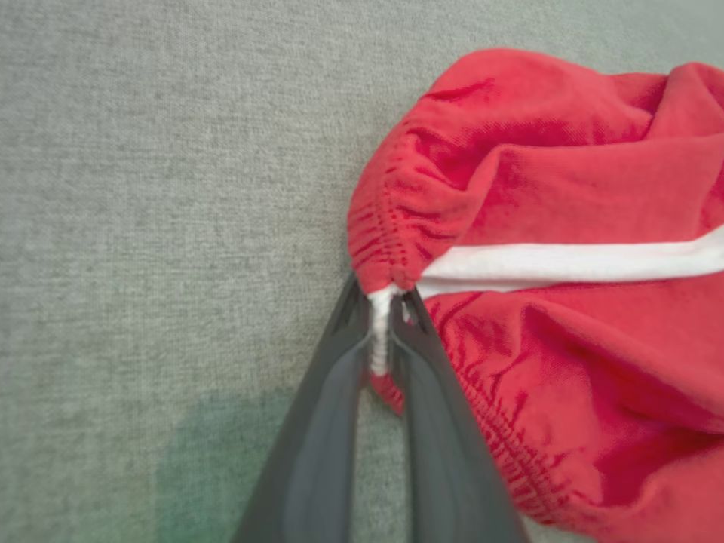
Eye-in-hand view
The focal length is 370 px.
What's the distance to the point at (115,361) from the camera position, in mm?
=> 80
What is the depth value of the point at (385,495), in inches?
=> 4
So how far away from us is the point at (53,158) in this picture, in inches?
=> 3
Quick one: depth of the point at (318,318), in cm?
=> 10
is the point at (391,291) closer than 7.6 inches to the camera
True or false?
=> True.
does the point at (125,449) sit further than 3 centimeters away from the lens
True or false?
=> True.
